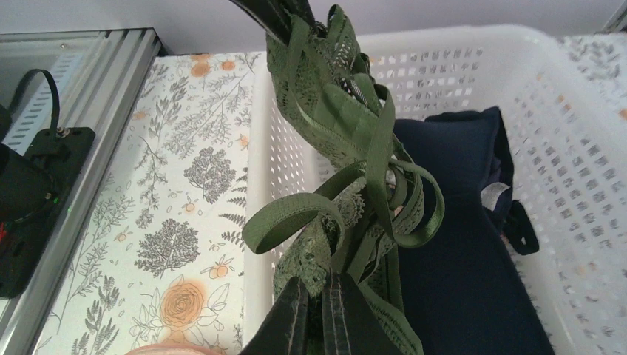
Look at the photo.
The vector from pixel [553, 58] to the bra at [333, 126] has a length of 0.23 m.
For the bra at [333, 126] versus pixel [550, 99], the deeper object is pixel [550, 99].
Measured from the camera, the closer of pixel [119, 75] and pixel [553, 58] is pixel [553, 58].
The depth of pixel [551, 218] is 0.26 m.
Seen from the camera, pixel [155, 262] lies at a depth of 0.30 m.
